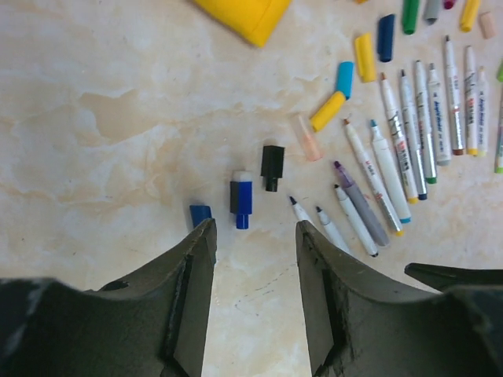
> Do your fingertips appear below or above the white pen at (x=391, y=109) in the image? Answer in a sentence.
In the image, the fingertips are below the white pen at (x=391, y=109).
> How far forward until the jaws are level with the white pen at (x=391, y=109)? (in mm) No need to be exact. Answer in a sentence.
The gripper's remaining advance to be level with the white pen at (x=391, y=109) is 165 millimetres.
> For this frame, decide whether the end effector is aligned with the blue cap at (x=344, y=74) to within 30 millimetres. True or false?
false
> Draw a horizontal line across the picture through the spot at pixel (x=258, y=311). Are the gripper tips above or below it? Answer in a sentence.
In the picture, the gripper tips are above the spot at pixel (x=258, y=311).
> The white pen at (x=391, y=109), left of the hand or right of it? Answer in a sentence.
Compared with the jaws, the white pen at (x=391, y=109) is off to the right.
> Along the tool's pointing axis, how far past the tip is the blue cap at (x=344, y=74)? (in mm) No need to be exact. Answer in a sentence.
Counting only the direction the gripper points, the blue cap at (x=344, y=74) is ahead of the jaw tips by 159 millimetres.
